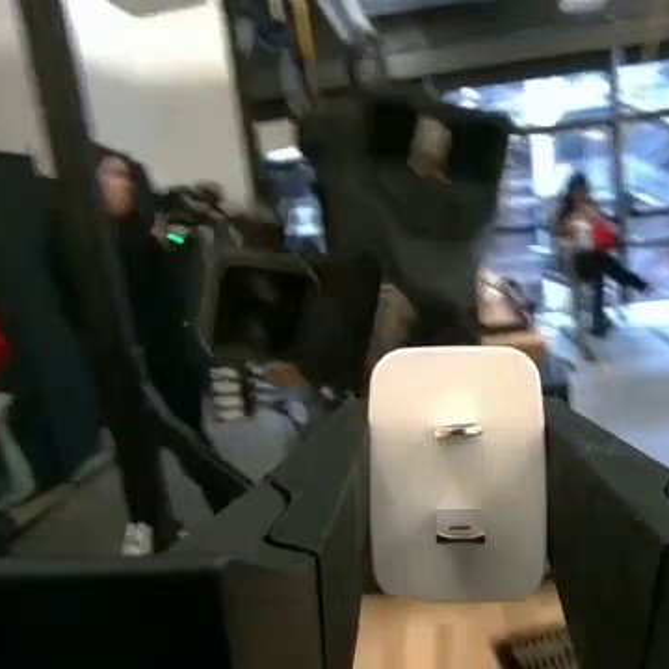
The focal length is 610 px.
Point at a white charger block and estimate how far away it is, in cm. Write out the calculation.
Location: (456, 471)
Edge pixels: (458, 346), (458, 601)
Span in pixels = 601 - 346 = 255 px
Actual span ≈ 4.0 cm
Depth = focal length × actual span / span in pixels = 610 × 4.0 / 255 = 9.6 cm
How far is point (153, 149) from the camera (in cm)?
325.8
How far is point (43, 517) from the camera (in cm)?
276.5
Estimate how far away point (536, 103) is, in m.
4.026
